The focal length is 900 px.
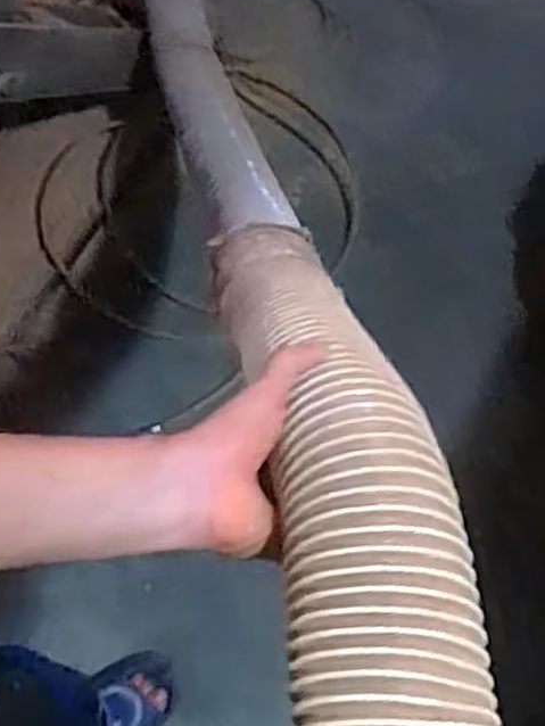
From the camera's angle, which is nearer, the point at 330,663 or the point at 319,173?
the point at 330,663

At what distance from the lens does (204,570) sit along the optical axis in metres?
1.628

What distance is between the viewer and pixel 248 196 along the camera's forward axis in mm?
1550

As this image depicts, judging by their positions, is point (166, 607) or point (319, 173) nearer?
point (166, 607)

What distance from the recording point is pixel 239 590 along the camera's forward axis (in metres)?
1.621

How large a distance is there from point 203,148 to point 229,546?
1114 mm

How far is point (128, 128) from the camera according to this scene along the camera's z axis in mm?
1572

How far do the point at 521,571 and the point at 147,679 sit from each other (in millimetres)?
773

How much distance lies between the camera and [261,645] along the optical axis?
5.202ft

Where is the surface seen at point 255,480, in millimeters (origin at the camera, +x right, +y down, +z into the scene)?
(-10, 70, 557)

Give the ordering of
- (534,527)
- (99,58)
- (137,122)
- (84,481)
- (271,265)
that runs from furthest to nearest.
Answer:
1. (534,527)
2. (137,122)
3. (99,58)
4. (271,265)
5. (84,481)

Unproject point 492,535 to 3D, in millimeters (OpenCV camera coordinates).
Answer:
(436, 337, 1827)

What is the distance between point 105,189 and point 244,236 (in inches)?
29.40

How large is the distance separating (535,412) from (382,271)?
1.450 feet

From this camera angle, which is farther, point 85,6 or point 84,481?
point 85,6

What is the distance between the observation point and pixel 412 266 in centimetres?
198.2

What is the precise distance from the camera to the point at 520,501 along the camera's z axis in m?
1.823

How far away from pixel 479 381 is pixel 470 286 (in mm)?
216

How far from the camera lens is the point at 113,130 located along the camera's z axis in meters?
1.602

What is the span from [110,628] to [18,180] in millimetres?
814

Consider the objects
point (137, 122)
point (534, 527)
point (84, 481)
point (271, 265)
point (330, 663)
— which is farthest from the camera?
point (534, 527)

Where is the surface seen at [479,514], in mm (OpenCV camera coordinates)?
(422, 306, 1875)

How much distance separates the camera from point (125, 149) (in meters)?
1.590
